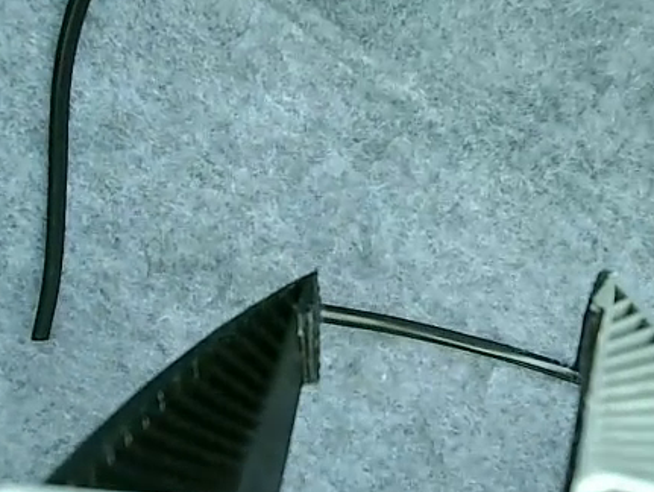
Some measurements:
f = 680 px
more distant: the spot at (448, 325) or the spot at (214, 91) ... the spot at (448, 325)
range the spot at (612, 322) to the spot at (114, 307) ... 16.1 cm
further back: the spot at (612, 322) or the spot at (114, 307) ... the spot at (114, 307)
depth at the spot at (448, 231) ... 20.8 cm
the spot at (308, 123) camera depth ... 19.6 cm
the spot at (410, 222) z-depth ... 20.7 cm
